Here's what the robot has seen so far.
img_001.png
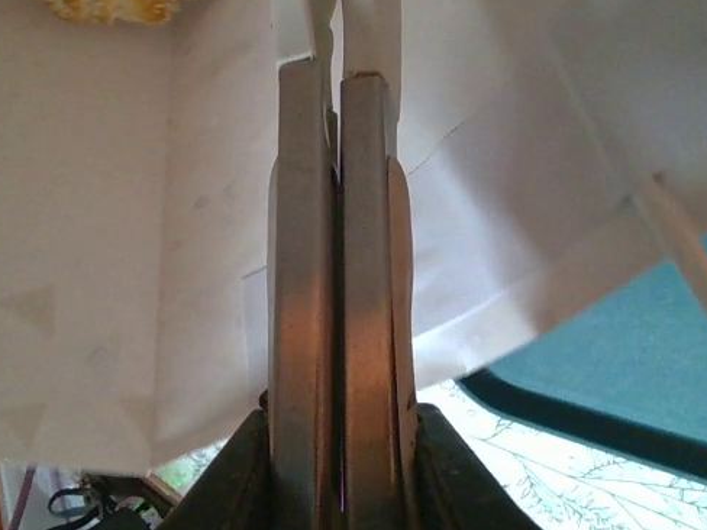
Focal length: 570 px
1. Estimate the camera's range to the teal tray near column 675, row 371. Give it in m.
The depth is 0.202 m.
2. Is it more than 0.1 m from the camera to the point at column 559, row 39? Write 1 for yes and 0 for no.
1
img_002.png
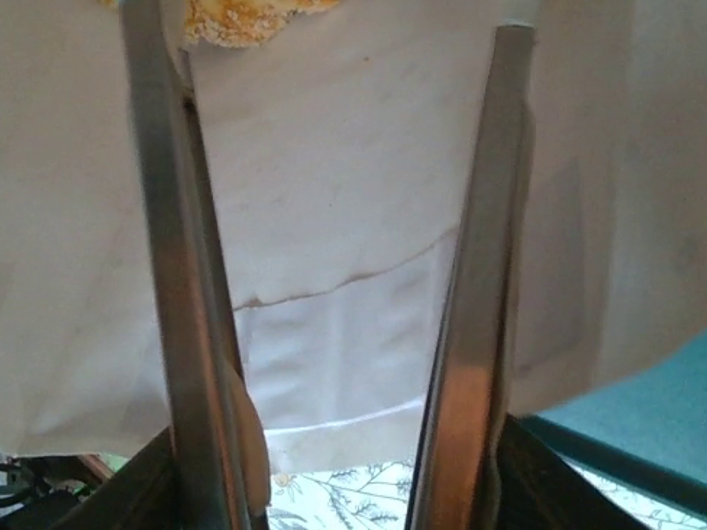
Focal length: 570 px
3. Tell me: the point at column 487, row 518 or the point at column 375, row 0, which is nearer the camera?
the point at column 487, row 518
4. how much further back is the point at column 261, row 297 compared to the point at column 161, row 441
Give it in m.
Just about 0.223 m.
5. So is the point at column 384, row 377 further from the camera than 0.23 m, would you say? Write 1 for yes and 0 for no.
1
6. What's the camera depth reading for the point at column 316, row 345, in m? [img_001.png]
The point at column 316, row 345 sits about 0.082 m away.
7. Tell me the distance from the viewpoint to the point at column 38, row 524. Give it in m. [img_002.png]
About 0.378 m from the camera.
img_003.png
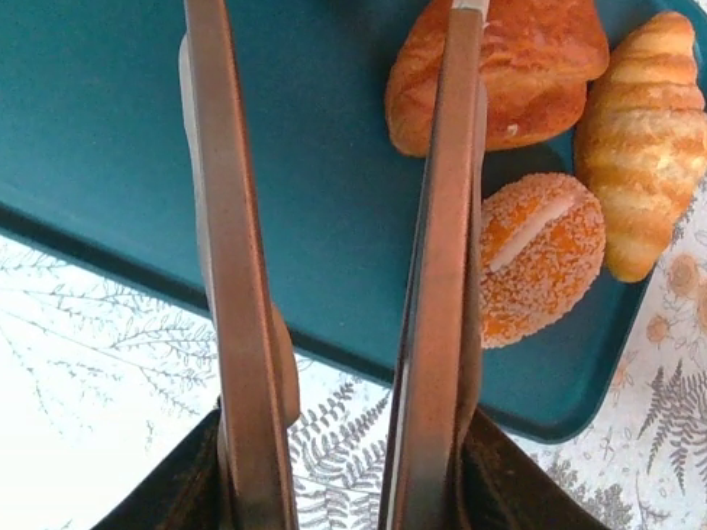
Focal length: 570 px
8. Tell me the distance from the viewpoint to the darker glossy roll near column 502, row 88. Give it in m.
I'd say 0.250 m.
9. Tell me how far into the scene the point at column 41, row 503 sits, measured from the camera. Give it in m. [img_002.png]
Its depth is about 0.393 m.
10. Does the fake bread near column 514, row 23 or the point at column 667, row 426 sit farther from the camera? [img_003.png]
Farther: the point at column 667, row 426
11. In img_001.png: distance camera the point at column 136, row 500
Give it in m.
Looks like 0.440 m.
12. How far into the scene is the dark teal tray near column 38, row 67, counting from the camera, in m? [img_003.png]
The dark teal tray near column 38, row 67 sits about 0.196 m away.
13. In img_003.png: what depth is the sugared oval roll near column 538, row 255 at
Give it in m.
About 0.240 m.
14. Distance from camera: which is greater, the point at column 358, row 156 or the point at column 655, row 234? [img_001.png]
The point at column 655, row 234 is the more distant one.
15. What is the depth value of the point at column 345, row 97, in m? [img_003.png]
Around 0.249 m.
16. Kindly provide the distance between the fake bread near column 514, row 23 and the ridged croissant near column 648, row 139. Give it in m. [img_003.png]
Straight line: 0.099 m.
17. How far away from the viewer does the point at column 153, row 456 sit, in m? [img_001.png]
0.246 m or so.
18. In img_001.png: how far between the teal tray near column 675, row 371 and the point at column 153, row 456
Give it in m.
Roughly 0.210 m in a straight line.
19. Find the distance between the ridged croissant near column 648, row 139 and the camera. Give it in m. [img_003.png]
Depth: 0.278 m.
